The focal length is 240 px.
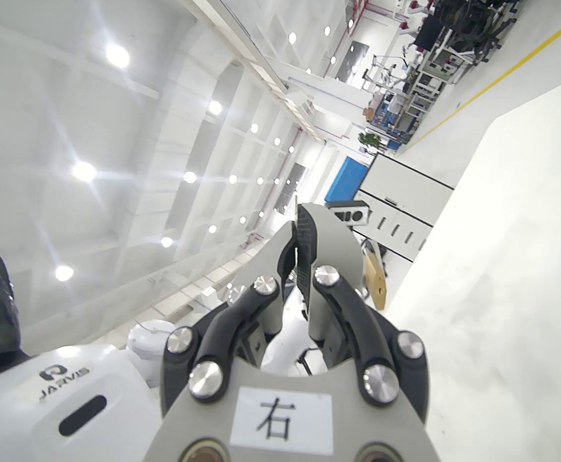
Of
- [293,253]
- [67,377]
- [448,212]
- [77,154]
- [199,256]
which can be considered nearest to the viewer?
[293,253]

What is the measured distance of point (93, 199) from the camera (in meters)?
2.934

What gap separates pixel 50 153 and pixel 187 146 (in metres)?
1.693

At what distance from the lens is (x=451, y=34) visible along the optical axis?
10.394 ft

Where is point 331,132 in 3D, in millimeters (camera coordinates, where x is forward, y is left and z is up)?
(6040, -1351, 2576)

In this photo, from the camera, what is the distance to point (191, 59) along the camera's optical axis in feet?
9.718

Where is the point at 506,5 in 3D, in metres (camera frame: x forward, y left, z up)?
(2.732, -3.144, 3.134)

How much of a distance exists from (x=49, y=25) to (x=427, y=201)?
11.828 ft

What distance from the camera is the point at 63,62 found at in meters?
2.052

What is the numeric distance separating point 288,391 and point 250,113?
5114 millimetres

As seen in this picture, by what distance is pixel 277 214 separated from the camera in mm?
6423

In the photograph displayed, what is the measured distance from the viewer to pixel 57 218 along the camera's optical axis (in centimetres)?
266.4

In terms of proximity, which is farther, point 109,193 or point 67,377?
point 109,193

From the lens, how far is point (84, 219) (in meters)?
2.946

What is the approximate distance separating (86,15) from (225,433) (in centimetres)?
342.5

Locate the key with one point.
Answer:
(296, 209)

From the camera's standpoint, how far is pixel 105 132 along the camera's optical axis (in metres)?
2.690

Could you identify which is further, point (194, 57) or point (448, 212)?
point (194, 57)
